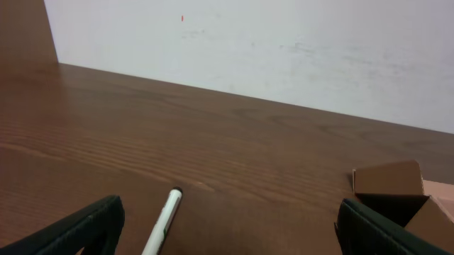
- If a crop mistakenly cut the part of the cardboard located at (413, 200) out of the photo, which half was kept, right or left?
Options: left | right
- left
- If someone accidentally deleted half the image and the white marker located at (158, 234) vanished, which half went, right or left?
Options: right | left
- left
